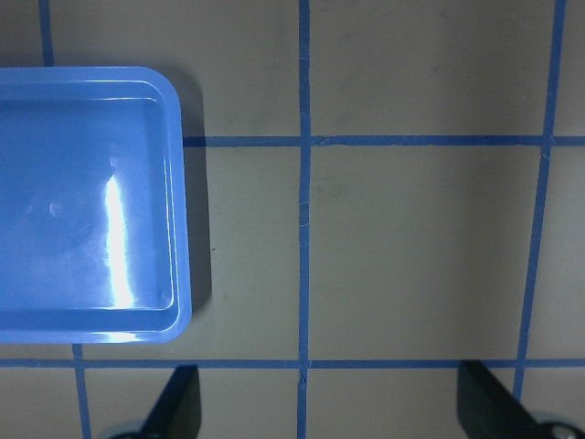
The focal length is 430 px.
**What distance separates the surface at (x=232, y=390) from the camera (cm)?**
47.4 cm

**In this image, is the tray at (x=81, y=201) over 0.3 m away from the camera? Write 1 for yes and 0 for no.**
1

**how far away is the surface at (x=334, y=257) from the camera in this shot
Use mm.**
443 mm

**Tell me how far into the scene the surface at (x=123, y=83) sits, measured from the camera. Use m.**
0.383 m

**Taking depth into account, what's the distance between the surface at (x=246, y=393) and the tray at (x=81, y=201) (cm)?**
27.1 cm

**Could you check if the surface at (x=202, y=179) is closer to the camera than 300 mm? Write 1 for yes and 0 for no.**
0

